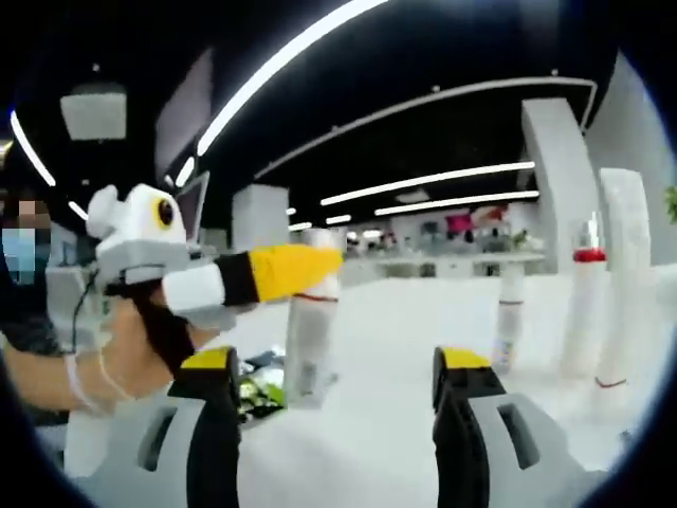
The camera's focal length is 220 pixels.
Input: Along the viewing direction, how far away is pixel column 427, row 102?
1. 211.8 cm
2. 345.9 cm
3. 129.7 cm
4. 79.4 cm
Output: 1. 211.8 cm
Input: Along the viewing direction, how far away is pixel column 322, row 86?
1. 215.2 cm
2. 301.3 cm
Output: 1. 215.2 cm
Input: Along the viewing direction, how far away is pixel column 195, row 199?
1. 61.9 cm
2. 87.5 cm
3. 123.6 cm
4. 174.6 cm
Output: 1. 61.9 cm
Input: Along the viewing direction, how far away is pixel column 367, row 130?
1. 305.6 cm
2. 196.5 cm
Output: 1. 305.6 cm
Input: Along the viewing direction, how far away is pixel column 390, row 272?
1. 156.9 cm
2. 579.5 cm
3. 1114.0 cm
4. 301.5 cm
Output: 4. 301.5 cm
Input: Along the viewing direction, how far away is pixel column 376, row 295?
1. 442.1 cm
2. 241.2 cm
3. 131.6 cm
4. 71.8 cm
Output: 4. 71.8 cm
